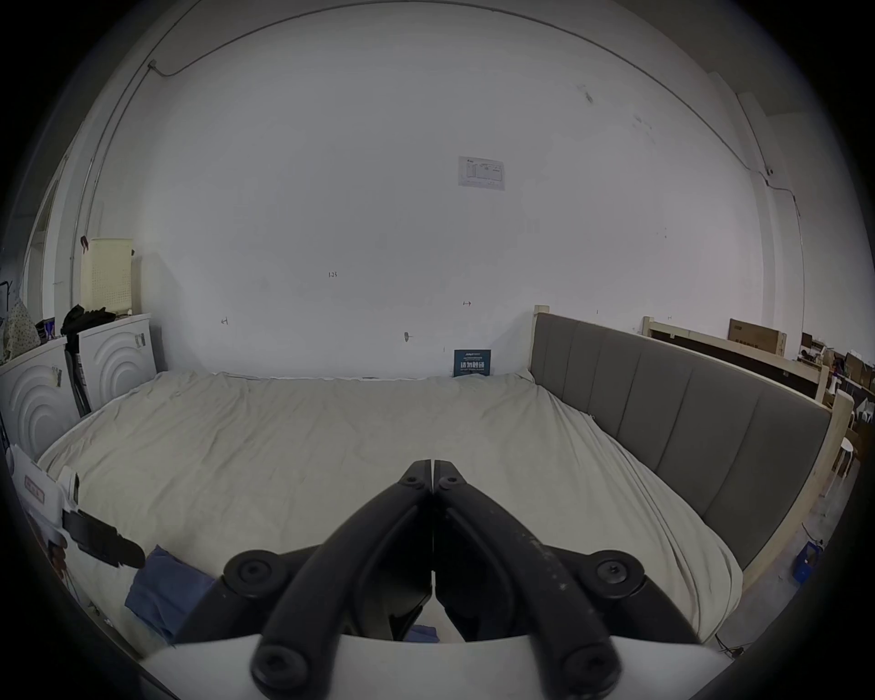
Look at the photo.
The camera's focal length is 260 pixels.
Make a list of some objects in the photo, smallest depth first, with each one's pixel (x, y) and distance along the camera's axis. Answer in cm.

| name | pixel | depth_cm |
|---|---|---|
| white paper | [474, 172] | 101.6 |
| dark blue sign | [466, 362] | 121.9 |

